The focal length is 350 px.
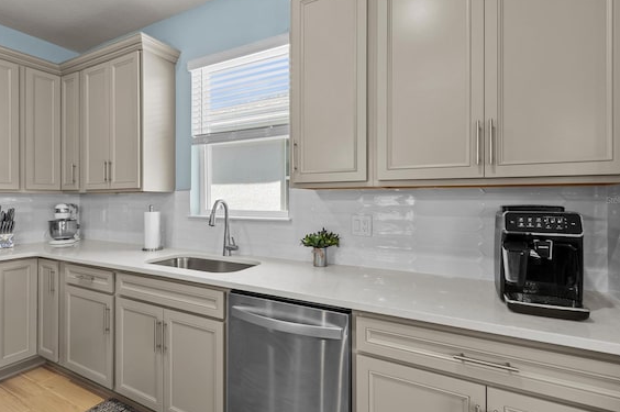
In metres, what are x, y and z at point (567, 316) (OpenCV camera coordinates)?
(0.85, 0.37, 1.22)

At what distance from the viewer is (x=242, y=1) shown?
2.47 m

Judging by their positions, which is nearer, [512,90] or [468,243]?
[512,90]

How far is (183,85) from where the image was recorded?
2746 millimetres

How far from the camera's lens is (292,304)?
5.10 feet

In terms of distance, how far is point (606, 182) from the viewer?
1.37m

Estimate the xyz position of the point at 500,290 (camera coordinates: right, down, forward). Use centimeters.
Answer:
(75, 33, 143)

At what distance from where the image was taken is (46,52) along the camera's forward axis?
3.17 metres

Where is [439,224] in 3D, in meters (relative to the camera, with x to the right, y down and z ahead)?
(0.67, 0.10, 1.87)

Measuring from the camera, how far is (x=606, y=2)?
1287mm

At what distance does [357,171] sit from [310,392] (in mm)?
1013

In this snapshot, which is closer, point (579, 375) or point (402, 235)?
point (579, 375)

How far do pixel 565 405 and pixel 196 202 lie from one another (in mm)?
2417

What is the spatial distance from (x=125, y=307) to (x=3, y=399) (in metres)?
1.10

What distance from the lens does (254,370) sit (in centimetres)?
165

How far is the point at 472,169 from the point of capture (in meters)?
1.49

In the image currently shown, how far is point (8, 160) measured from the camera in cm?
269

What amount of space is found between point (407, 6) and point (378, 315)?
1358 mm

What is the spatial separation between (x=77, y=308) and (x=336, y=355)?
197cm

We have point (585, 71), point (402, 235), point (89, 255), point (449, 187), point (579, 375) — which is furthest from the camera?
point (89, 255)

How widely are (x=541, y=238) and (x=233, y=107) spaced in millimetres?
2048

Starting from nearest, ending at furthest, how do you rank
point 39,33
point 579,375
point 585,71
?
point 579,375, point 585,71, point 39,33
